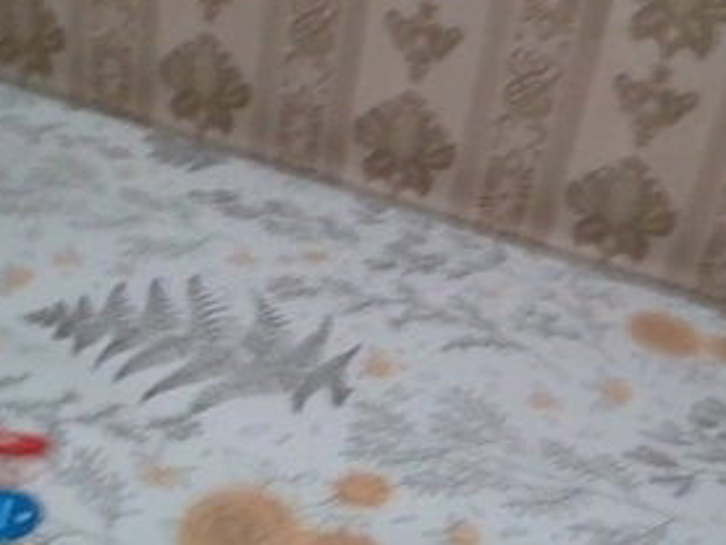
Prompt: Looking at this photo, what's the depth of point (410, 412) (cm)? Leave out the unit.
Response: 47.0

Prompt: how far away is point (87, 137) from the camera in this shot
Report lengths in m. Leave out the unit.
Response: 0.646

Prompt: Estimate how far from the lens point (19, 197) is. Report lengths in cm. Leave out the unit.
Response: 57.7

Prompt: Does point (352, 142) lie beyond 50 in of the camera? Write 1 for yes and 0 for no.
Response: 0

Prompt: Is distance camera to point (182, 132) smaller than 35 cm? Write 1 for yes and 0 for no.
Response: 0

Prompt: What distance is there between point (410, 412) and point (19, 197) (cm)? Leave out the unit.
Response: 25.9

